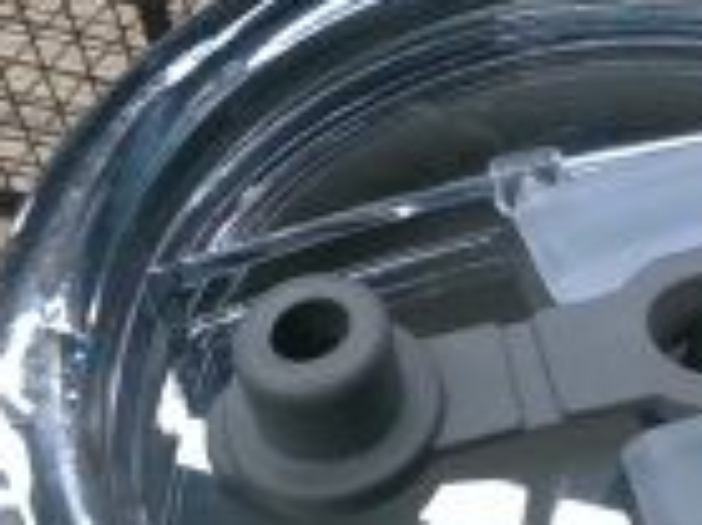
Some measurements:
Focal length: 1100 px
Input: What's the camera depth reading for the spot at x=472, y=93? Answer in a sentence.
Output: Seen from the camera, the spot at x=472, y=93 lies at a depth of 12 cm.
Input: What is the depth value of the spot at x=285, y=456? Answer in a sentence.
Output: In this image, the depth of the spot at x=285, y=456 is roughly 8 cm.
Input: Of the two, the spot at x=457, y=249 and the spot at x=669, y=78, which is closest to the camera? Answer in a sentence.
Output: Between the spot at x=457, y=249 and the spot at x=669, y=78, the one that comes first in depth is the spot at x=457, y=249.
Input: Please report the distance between the lens and the spot at x=669, y=2. Answer in a sentence.
Output: From the lens, the spot at x=669, y=2 is about 12 cm away.
